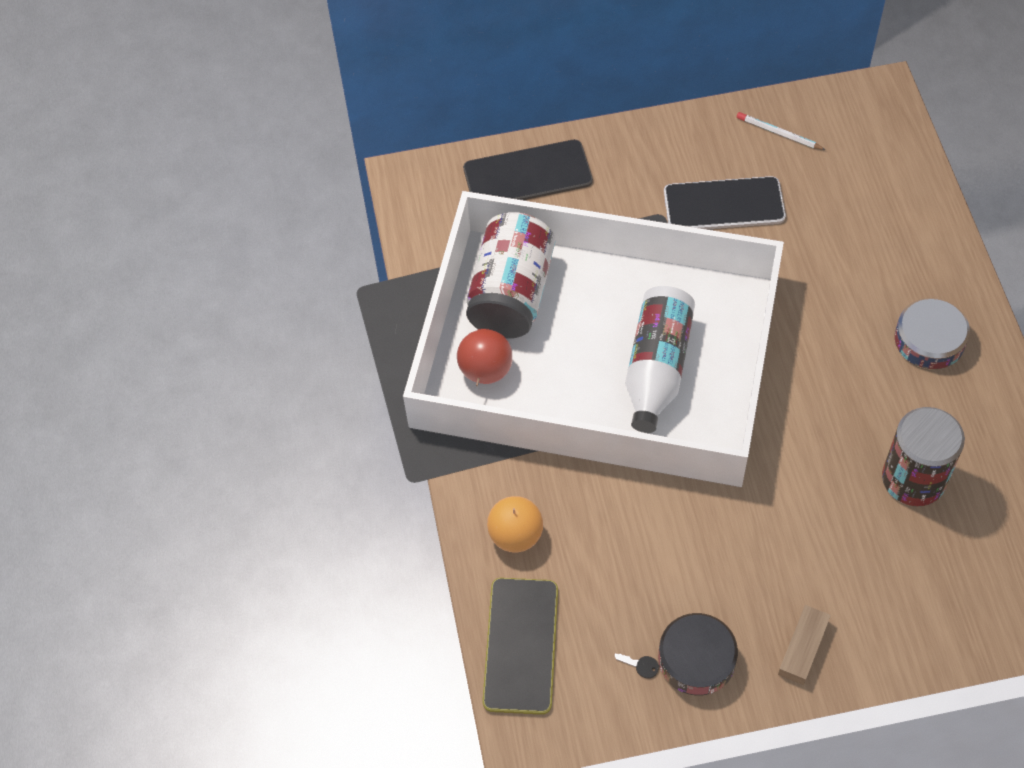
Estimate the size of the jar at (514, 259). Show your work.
Physical size ≈ 14.8 cm
Opposite edges: (495, 331), (527, 214)
Size in the image = √((527 - 495)² + (331 - 214)²) = 121 px
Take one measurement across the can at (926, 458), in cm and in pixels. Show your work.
Physical size ≈ 7.2 cm
Opposite edges: (891, 444), (953, 469)
Size in the image = √((953 - 891)² + (469 - 444)²) = 67 px
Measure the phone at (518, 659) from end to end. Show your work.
Physical size ≈ 15.3 cm
Opposite edges: (516, 712), (523, 579)
Size in the image = √((523 - 516)² + (712 - 579)²) = 133 px
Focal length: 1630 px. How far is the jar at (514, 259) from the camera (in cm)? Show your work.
Distance = focal length · physical size / size in the image = 1630 · 14.8 / 121 = 199.4 cm
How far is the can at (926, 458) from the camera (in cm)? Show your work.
Distance = focal length · physical size / size in the image = 1630 · 7.2 / 67 = 175.2 cm
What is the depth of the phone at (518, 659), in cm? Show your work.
Distance = focal length · physical size / size in the image = 1630 · 15.3 / 133 = 187.5 cm
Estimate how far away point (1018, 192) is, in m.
2.959
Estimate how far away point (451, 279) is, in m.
2.019
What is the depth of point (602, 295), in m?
2.033
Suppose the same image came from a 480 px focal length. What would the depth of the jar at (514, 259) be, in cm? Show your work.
Distance = focal length · physical size / size in the image = 480 · 14.8 / 121 = 58.7 cm
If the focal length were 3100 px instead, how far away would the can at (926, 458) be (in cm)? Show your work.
Distance = focal length · physical size / size in the image = 3100 · 7.2 / 67 = 333.1 cm
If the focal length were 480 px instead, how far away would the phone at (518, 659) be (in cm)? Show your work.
Distance = focal length · physical size / size in the image = 480 · 15.3 / 133 = 55.2 cm
